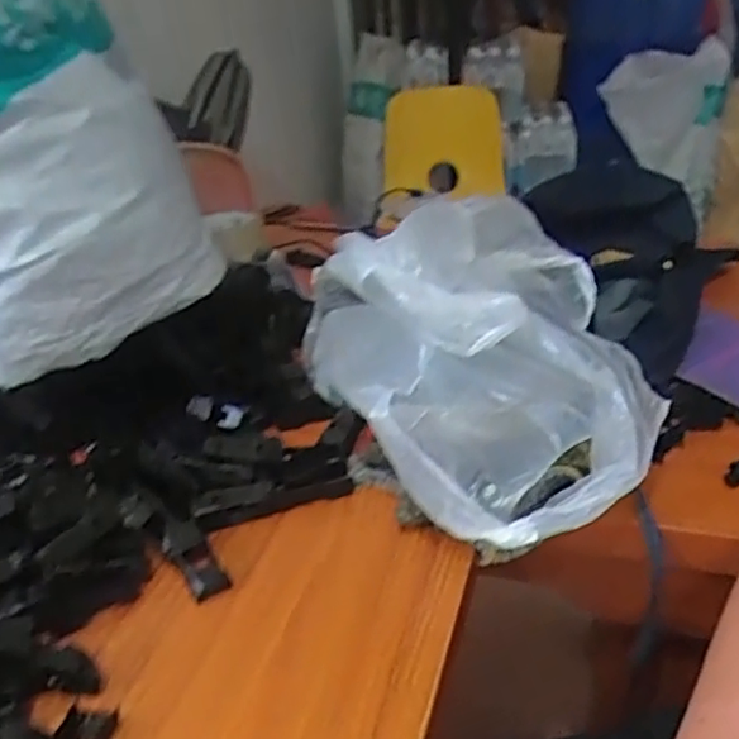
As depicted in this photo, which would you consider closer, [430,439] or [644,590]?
[430,439]

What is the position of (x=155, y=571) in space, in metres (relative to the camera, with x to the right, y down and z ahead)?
(-0.132, 0.124, 0.466)

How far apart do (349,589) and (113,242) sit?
0.28 metres

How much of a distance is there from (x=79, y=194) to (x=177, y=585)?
0.26 m

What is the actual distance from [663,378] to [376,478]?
25.6 centimetres

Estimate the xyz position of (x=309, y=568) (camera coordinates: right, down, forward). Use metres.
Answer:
(-0.036, 0.120, 0.458)

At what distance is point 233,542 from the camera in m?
0.48

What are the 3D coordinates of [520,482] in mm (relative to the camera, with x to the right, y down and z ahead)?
(90, 67, 450)

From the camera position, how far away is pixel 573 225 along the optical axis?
2.237ft

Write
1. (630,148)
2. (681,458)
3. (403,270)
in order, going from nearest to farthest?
1. (403,270)
2. (681,458)
3. (630,148)

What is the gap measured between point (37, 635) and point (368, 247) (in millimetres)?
302

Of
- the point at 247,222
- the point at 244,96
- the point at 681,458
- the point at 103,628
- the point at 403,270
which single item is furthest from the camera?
the point at 244,96

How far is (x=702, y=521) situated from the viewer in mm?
474

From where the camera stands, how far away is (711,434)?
554mm

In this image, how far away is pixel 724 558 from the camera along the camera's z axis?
1.544 feet

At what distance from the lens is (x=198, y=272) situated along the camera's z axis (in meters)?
0.62

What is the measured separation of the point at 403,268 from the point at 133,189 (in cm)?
21.3

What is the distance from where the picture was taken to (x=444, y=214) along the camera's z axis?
0.52 m

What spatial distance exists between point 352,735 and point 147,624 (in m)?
0.14

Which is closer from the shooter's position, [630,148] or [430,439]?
[430,439]

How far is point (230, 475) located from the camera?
19.79 inches

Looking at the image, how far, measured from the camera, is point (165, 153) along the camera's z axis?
607 millimetres

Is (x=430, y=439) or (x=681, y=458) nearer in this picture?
(x=430, y=439)
